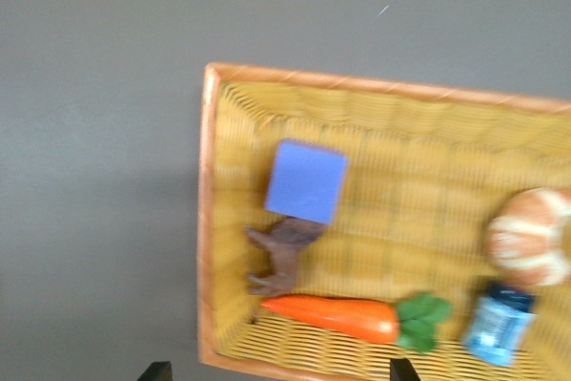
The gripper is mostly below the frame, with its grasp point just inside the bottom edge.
Query: to reach the croissant the gripper should move how much each direction in its frame
I need it in centimetres. Use signs: + is right and down and forward.
Result: (21.4, -3.6, 17.9)
Query: to reach the yellow basket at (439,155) the gripper should move how much each direction in its frame
I need it in centimetres. Count right and down and forward as positive.
Result: (14.6, -11.1, 21.9)
Query: side-to-side offset of the small blue can from fingertips
I need it in centimetres. Use signs: + is right.
Result: 19.6
